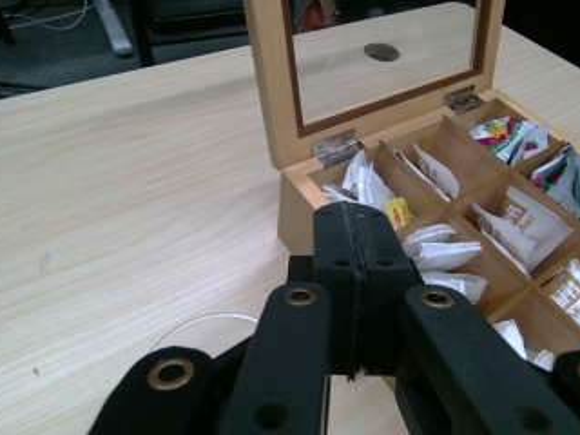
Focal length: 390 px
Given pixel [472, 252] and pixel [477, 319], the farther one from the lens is pixel [472, 252].
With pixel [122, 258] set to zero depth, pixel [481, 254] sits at -62 mm.
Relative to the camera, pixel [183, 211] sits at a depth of 335 mm.
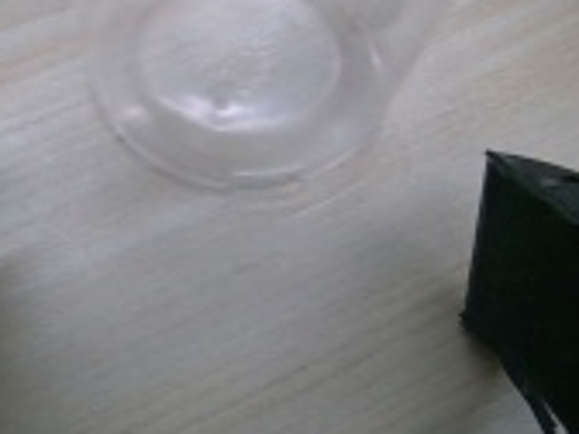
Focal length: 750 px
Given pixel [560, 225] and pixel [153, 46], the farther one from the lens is pixel [153, 46].
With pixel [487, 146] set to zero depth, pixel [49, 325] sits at -23 mm.
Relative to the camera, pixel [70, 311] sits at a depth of 102 mm.
